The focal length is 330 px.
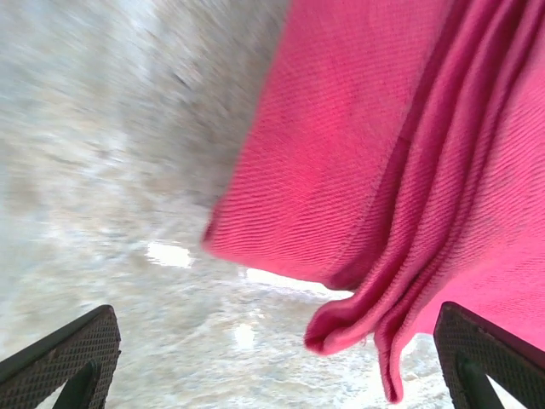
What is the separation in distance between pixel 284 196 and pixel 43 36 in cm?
8.2

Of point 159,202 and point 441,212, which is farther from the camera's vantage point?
point 159,202

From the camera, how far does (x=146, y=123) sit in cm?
10.8

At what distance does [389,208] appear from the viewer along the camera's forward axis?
0.094 metres

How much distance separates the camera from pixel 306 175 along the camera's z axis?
8.8cm

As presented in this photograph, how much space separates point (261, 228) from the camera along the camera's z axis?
0.295 feet

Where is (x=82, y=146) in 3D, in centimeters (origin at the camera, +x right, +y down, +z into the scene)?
(-6.2, -2.0, 10.9)

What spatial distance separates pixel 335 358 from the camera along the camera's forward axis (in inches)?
7.00

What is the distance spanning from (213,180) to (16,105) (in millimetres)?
64

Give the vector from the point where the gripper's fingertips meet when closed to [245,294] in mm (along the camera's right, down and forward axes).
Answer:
(-13, 6, 53)

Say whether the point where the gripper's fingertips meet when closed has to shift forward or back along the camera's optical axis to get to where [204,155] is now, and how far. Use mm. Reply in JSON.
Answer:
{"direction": "forward", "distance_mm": 20}

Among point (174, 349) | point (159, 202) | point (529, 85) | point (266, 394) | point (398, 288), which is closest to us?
point (529, 85)

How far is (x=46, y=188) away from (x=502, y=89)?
140 mm

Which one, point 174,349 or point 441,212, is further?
point 174,349

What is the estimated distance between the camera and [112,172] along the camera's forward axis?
115mm

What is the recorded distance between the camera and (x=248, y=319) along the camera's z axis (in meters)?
0.156

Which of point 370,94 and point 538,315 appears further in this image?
point 538,315

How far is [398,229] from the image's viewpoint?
0.091 meters

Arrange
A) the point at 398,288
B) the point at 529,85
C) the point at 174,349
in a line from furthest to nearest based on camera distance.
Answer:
1. the point at 174,349
2. the point at 398,288
3. the point at 529,85

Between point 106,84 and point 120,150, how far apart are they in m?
0.021

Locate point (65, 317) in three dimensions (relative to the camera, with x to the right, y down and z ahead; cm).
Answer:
(-8.9, 4.7, 14.2)

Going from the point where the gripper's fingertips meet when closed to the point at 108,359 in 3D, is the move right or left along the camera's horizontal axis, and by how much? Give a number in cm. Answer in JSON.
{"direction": "left", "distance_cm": 4.6}

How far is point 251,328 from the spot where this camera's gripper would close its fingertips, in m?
0.069

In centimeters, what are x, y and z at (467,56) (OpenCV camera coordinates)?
(5.2, -4.0, 8.7)

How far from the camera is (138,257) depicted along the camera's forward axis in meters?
0.132

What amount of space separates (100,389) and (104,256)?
5.7 cm

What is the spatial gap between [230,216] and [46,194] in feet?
0.242
